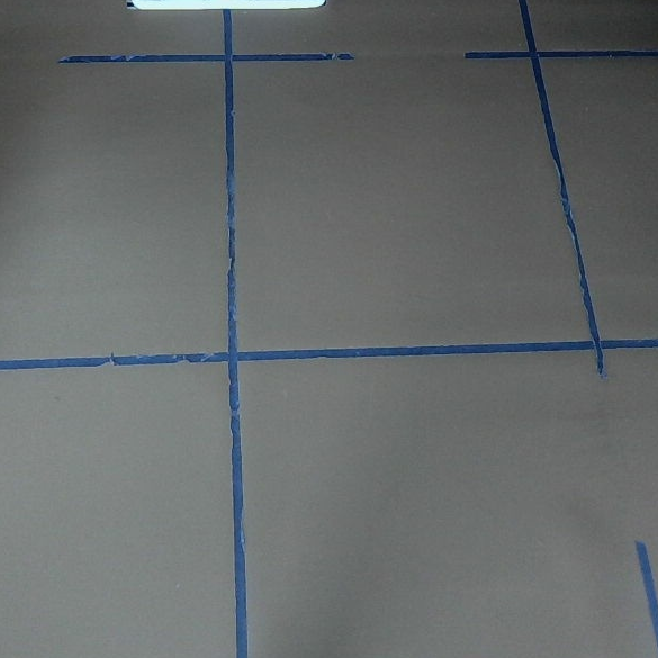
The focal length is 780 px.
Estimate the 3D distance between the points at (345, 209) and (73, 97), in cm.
36.5
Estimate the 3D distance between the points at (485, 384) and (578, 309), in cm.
14.5
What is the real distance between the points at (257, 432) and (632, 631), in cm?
40.2
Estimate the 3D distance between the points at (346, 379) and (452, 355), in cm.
12.0
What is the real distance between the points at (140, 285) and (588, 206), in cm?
53.5
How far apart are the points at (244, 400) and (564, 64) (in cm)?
60.8
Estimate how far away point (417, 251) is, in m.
0.891
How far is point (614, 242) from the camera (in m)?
0.914
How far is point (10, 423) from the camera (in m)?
0.794
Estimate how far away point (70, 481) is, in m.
0.777
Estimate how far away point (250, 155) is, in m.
0.938
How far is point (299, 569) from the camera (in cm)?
75.1
